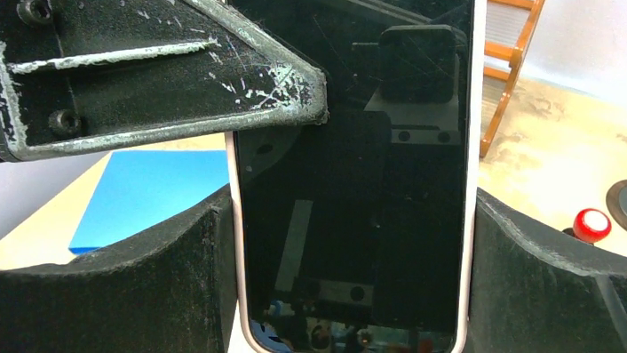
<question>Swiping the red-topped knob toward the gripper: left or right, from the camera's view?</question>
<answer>left</answer>
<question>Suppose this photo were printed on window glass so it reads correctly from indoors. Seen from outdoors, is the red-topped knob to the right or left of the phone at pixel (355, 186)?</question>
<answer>left</answer>
